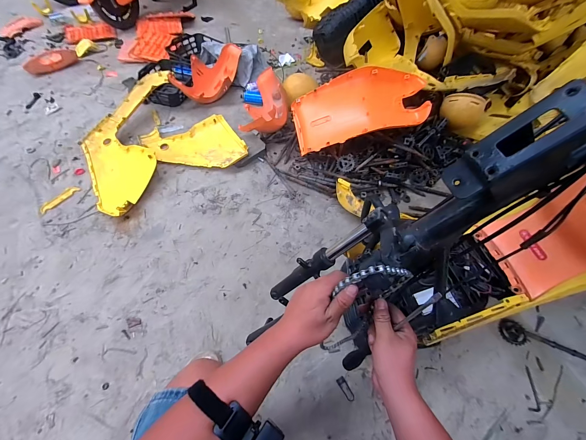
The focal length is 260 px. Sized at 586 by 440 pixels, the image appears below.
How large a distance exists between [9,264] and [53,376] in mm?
511

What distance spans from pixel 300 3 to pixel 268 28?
32.0 centimetres

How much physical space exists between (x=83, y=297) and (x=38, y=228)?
0.41 meters

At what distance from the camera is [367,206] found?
598 millimetres

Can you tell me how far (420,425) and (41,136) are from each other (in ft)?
6.52

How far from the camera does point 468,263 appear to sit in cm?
72.8

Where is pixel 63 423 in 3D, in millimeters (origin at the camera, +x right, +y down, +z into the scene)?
(-658, 585, 736)

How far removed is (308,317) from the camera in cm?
35.7

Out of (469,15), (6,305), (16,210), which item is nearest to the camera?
(6,305)

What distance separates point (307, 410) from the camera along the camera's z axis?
2.554 ft

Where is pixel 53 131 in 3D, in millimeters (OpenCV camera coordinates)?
(-1313, -487, 1403)

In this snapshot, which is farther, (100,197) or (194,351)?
(100,197)

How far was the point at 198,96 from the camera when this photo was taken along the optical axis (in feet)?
4.49

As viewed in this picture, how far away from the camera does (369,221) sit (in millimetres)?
447

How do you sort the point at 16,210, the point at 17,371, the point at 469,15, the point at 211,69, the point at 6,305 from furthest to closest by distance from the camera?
the point at 211,69, the point at 469,15, the point at 16,210, the point at 6,305, the point at 17,371

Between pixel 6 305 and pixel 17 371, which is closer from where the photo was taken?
pixel 17 371

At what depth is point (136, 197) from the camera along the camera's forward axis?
3.729 feet

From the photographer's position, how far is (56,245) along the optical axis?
1.03 m

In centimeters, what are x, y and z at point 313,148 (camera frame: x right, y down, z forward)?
(10.4, -35.5, 127.5)

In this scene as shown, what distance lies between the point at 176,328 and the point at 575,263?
1.14 meters

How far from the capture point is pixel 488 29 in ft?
4.41

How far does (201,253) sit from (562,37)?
7.988ft

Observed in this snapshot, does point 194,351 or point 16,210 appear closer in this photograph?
point 194,351
